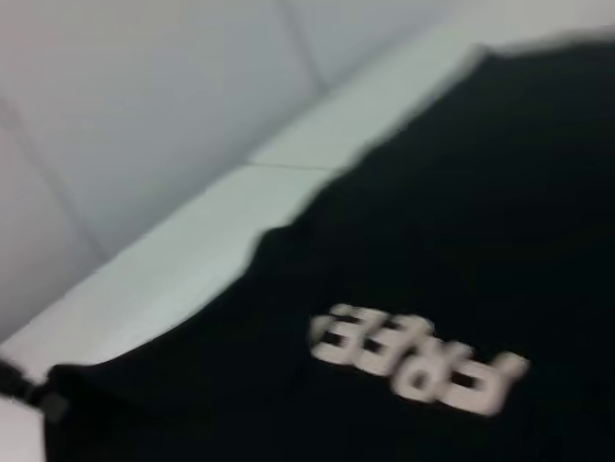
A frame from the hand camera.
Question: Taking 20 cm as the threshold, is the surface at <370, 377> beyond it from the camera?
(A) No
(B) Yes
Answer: B

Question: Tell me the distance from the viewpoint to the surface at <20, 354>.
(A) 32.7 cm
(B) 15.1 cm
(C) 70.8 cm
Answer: C

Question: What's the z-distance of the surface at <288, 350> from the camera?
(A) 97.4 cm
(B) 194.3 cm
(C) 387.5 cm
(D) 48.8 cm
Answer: D

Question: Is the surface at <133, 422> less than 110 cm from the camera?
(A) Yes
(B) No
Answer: A

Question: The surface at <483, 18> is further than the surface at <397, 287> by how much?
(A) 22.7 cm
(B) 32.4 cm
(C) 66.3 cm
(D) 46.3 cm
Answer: D

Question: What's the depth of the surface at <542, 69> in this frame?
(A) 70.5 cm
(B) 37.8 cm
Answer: A

